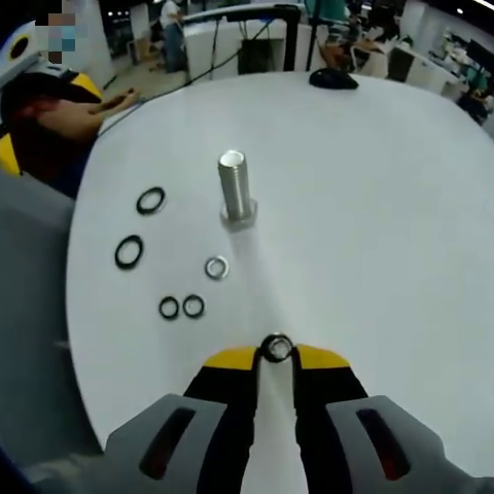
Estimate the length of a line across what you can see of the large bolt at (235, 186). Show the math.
True size ≈ 1.9 cm
Edge pixels: (221, 188), (248, 185)
Apparent size = √((248 − 221)² + (188 − 185)²) = 27 px
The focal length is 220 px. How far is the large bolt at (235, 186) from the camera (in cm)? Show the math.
Depth = focal length × true size / apparent size = 220 × 1.9 / 27 = 15.5 cm
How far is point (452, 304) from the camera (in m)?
0.153
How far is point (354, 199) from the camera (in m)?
0.201
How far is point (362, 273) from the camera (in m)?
0.167
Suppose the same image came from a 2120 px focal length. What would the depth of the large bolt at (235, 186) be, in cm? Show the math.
Depth = focal length × true size / apparent size = 2120 × 1.9 / 27 = 149.2 cm
